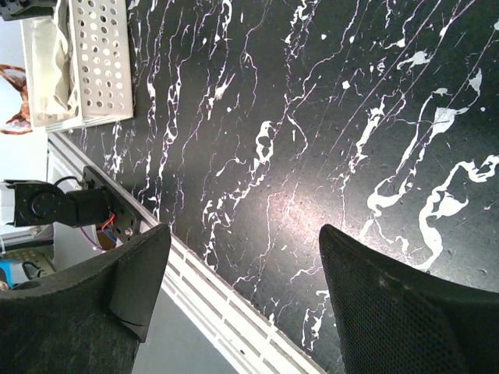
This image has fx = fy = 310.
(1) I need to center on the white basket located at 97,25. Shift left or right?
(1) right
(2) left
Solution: 2
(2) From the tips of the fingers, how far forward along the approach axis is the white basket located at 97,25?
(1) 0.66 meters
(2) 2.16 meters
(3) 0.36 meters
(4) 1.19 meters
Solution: 3
